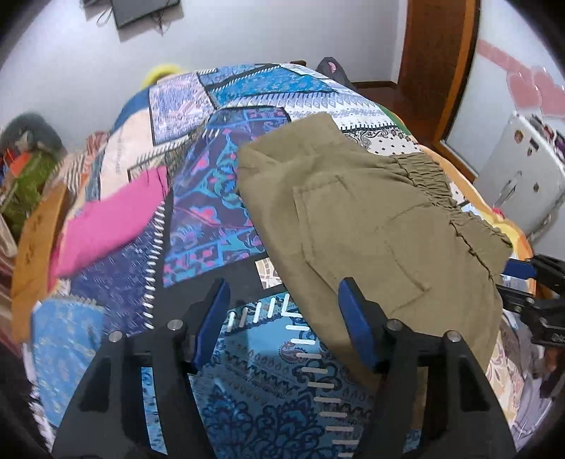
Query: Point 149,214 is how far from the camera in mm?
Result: 264 millimetres.
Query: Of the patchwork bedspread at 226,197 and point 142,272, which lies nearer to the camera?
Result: Point 142,272.
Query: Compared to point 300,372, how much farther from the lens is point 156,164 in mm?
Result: 289 millimetres.
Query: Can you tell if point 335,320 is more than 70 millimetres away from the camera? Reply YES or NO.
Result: YES.
